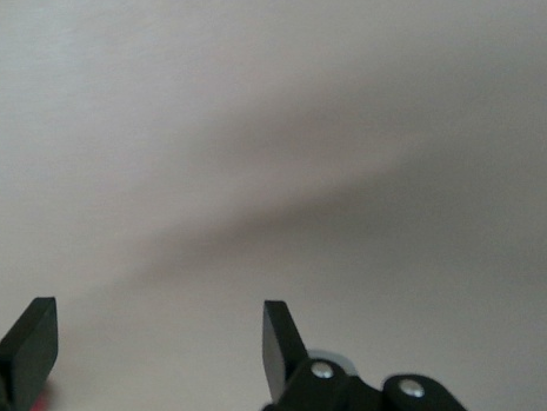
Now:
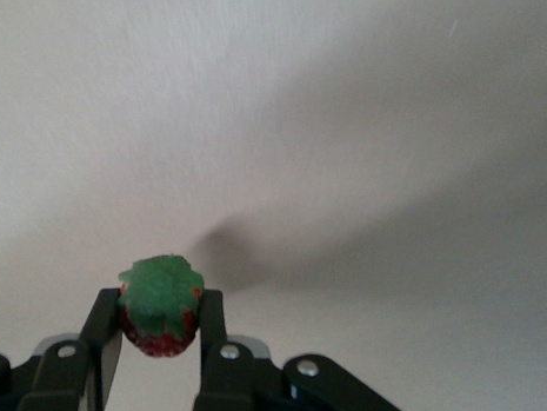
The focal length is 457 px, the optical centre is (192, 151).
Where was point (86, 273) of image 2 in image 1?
out of view
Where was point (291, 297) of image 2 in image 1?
[106, 373]
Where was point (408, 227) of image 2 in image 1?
[178, 340]
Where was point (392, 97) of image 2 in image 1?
[178, 270]
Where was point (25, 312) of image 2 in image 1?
out of view
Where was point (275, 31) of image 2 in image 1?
[121, 222]
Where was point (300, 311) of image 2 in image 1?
[111, 382]
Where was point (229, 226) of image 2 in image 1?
[75, 327]
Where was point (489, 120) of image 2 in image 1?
[224, 291]
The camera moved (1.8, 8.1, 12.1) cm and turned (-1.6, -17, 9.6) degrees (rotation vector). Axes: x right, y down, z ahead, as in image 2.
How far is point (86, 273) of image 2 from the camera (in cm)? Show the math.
Same point in image 1: out of view, so can't triangulate
Depth by eye ≈ 22.5 cm
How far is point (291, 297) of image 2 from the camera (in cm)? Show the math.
Same point in image 1: (106, 373)
Lens distortion: small
Corrected for the turn = (106, 373) rotated by (1.6, 17, -9.6) degrees = (279, 357)
Disparity in y = 357 - 297 = 60 px
Pixels from centre = 357 - 151 = 206 px
Depth = (focal length · move down - pixels from centre · move ahead) / disparity = (457 · 8.1 - 206 · 12.1) / 60 = (3701.7 - 2492.6) / 60 = 1209.1 / 60 = 20.2 cm
